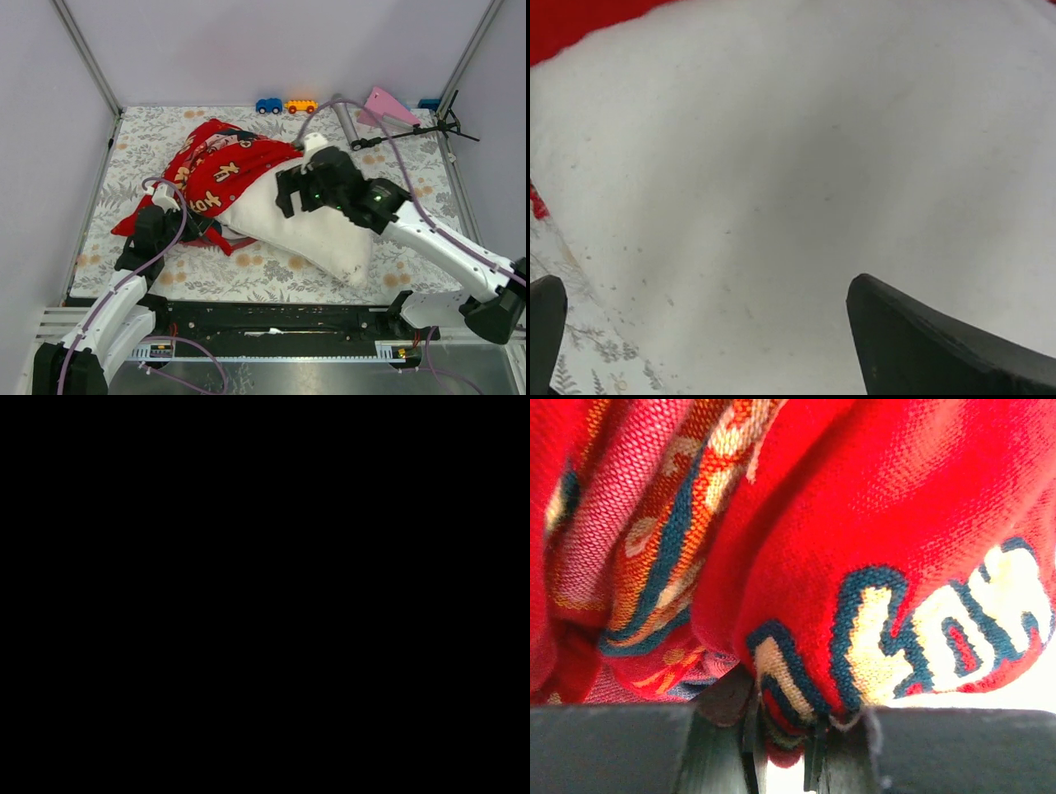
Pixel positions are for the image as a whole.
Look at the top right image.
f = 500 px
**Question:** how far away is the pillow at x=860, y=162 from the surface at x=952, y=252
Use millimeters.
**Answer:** 46 mm

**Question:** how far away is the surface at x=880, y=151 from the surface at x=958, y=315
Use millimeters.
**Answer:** 65 mm

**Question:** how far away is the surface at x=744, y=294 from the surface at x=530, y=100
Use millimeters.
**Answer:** 147 mm

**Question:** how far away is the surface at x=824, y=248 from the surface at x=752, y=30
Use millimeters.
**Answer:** 93 mm

